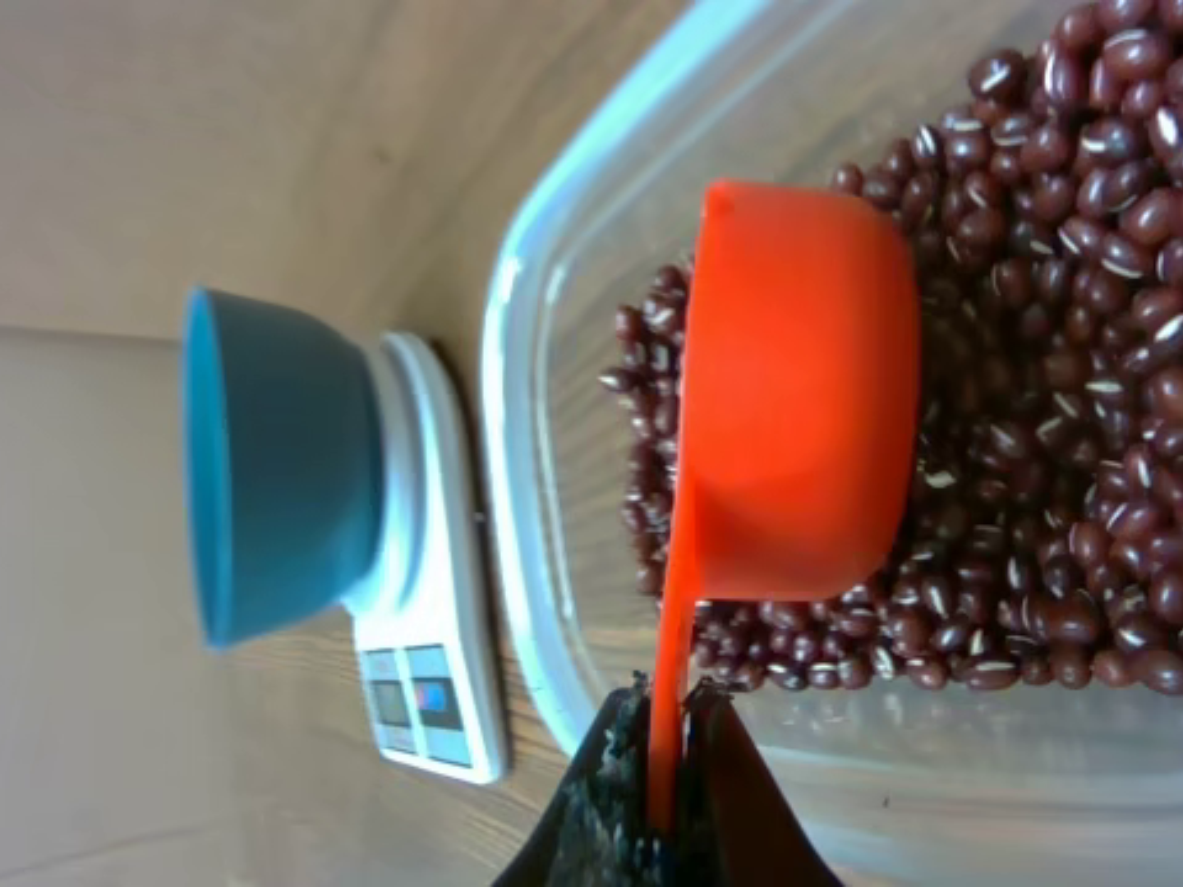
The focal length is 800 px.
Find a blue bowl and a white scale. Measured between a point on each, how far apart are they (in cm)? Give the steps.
Blue bowl: pixel (282, 405), depth ≈ 31.8 cm
White scale: pixel (417, 602), depth ≈ 36.9 cm
Difference across the image ≈ 9.6 cm
Depth difference = 36.9 − 31.8 = 5.1 cm
Total distance = √(difference across the image² + depth difference²) = √(9.6² + 5.1²) = 10.9 cm
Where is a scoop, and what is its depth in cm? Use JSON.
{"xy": [802, 324], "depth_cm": 9.4}
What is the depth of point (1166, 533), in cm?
10.5
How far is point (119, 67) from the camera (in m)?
0.506
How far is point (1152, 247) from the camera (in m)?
0.105
